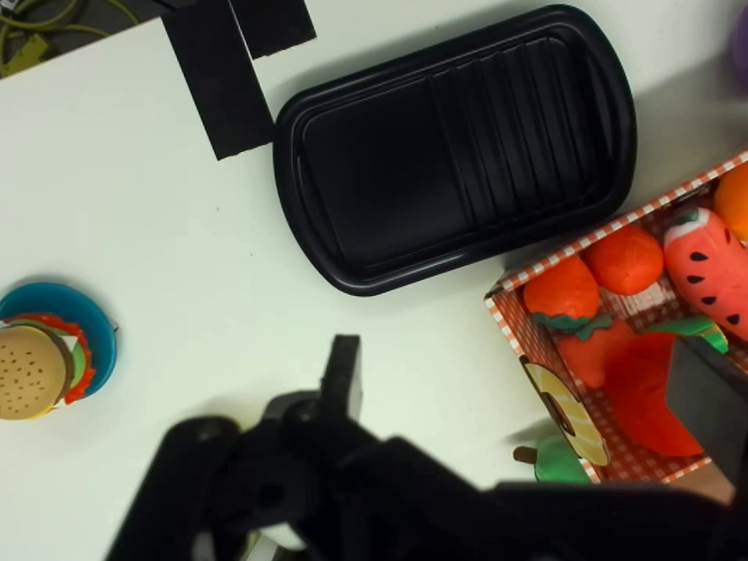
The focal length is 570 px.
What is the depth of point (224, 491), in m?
0.097
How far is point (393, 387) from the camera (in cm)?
48.3
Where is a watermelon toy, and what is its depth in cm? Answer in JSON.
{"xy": [723, 281], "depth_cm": 40.6}
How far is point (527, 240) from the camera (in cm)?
43.2
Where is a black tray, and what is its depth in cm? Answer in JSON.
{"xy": [456, 153], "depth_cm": 43.5}
